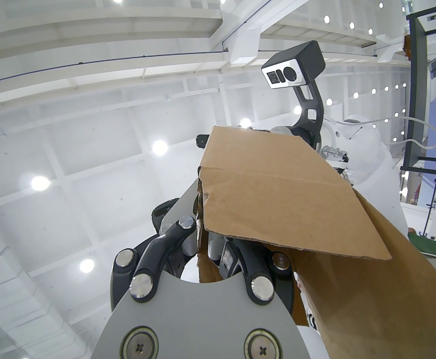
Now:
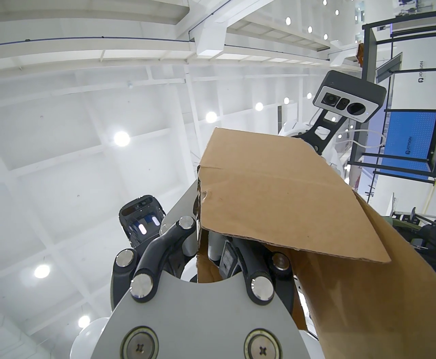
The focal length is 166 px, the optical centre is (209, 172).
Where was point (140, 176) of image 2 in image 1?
[175, 182]
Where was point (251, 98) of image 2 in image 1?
[289, 101]
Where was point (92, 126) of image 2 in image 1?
[135, 136]
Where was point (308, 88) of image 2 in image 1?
[354, 87]
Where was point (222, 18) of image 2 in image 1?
[255, 25]
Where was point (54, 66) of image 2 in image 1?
[104, 84]
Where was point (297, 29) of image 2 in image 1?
[338, 26]
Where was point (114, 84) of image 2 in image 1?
[155, 98]
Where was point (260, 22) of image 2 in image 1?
[295, 24]
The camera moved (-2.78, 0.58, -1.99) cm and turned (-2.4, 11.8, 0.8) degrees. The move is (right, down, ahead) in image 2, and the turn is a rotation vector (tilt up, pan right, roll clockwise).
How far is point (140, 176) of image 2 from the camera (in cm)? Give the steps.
Same point in image 1: (175, 182)
Lens distortion: small
Corrected for the turn = (175, 182) rotated by (2.4, -11.8, -0.8) degrees = (137, 176)
Shift in x = 137 − 140 = -3 px, too small to triangulate
Depth ≈ 315.3 cm
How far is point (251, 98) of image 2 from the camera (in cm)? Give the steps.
Same point in image 1: (289, 101)
Lens distortion: small
Corrected for the turn = (289, 101) rotated by (2.4, -11.8, -0.8) degrees = (250, 97)
Shift in x = 250 − 251 = -1 px, too small to triangulate
Depth ≈ 401.1 cm
